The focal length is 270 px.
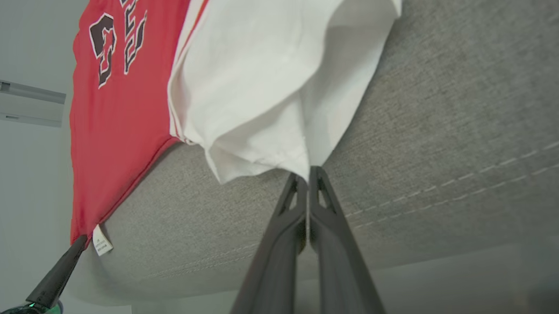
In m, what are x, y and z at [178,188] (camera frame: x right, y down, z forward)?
(-0.072, 0.022, 0.193)

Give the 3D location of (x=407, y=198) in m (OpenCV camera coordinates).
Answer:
(0.051, 0.017, 0.101)

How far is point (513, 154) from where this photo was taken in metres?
0.077

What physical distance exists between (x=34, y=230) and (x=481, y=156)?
1.146m

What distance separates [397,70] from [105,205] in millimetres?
294

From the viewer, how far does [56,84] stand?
0.933 metres

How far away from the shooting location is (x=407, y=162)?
3.74 inches

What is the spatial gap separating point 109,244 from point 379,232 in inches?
11.64

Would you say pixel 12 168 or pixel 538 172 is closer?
pixel 538 172

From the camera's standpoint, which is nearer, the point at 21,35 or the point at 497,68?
the point at 497,68

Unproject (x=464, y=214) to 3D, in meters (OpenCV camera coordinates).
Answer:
(0.071, 0.022, 0.097)

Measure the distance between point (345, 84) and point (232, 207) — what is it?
0.323ft

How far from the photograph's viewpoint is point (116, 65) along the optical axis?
0.243 meters

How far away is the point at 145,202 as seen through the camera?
229mm

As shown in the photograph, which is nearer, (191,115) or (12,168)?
(191,115)

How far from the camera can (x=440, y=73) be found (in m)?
0.082

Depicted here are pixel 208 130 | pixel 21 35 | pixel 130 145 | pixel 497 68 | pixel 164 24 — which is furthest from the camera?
pixel 21 35

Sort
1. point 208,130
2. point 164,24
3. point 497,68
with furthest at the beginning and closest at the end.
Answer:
point 164,24
point 208,130
point 497,68

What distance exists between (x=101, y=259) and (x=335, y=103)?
36.2 centimetres

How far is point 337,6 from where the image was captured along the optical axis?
0.266 ft

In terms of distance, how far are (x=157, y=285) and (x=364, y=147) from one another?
25.3 cm

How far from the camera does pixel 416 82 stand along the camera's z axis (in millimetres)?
87

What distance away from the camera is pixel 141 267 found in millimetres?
262
